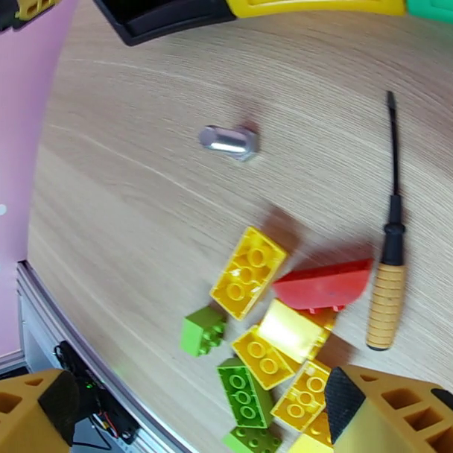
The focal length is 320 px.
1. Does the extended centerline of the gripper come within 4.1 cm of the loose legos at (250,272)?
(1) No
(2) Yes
(1)
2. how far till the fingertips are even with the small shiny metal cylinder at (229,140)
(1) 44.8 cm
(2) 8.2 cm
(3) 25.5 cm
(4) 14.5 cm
(4)
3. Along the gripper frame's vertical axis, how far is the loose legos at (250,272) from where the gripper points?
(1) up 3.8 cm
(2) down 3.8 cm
(2)
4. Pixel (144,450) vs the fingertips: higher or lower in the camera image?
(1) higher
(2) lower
(2)
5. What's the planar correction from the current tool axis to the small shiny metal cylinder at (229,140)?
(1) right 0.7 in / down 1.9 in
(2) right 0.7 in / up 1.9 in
(2)
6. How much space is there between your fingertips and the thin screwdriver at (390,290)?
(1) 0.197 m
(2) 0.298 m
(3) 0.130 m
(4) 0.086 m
(3)
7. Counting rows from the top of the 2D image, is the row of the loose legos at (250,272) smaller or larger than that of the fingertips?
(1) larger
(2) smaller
(2)
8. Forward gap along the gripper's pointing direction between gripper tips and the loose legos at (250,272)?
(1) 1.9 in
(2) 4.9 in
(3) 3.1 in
(2)
